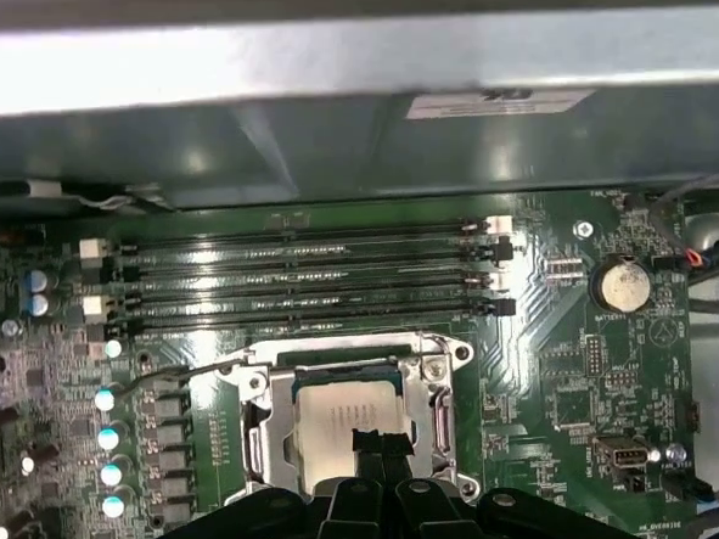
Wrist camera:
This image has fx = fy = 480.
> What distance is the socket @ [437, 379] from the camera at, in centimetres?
19.1 cm.
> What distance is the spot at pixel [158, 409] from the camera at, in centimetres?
18.5 cm.
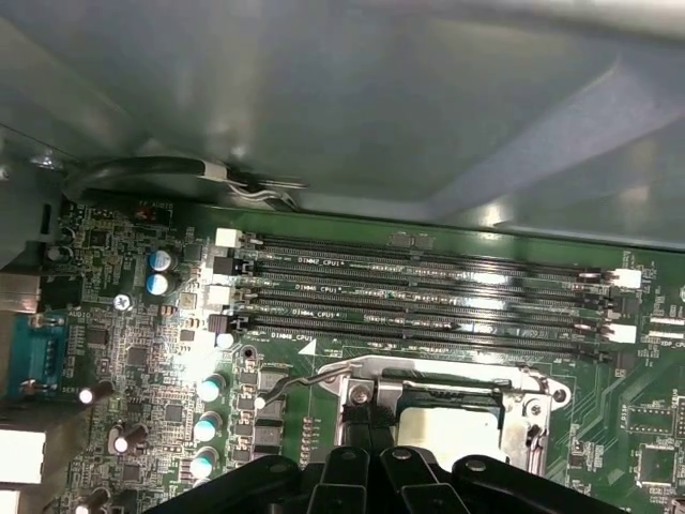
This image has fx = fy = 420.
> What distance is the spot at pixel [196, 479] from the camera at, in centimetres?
16.5 cm.
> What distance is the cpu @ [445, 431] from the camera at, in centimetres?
16.4 cm.
